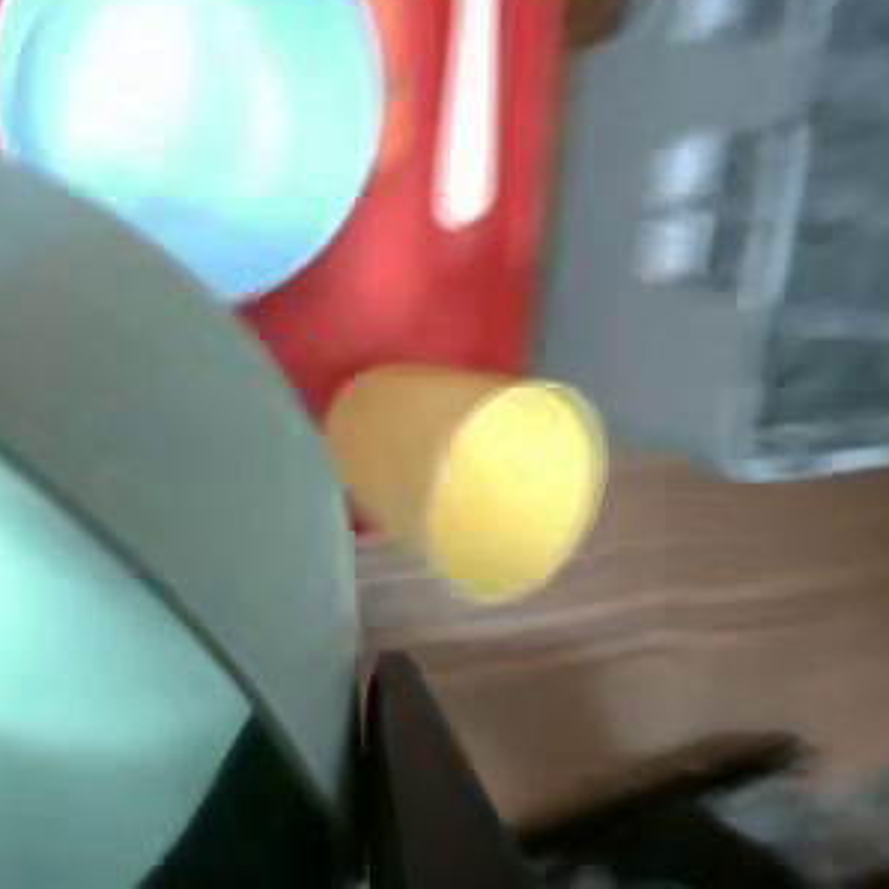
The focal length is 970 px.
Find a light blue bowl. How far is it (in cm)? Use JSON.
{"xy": [186, 58], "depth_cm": 31.1}
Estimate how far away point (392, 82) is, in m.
0.345
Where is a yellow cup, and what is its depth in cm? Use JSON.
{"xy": [478, 505], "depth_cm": 35.8}
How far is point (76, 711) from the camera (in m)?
0.140
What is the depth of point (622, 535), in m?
0.499
